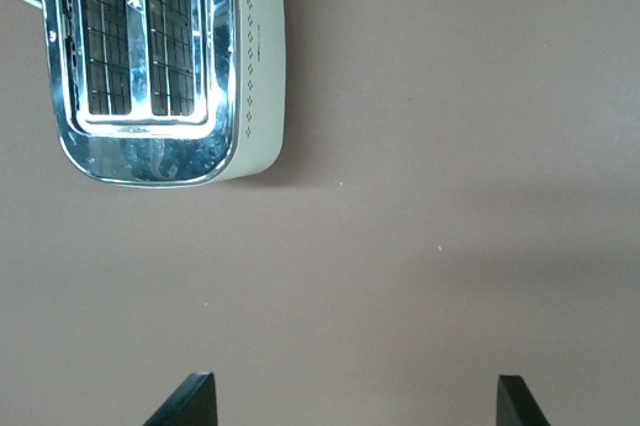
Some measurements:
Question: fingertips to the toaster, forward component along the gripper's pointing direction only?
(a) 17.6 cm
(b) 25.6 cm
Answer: (b)

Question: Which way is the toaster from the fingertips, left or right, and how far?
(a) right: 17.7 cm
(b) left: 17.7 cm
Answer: (b)

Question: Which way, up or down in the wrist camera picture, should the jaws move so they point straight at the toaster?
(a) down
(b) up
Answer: (b)

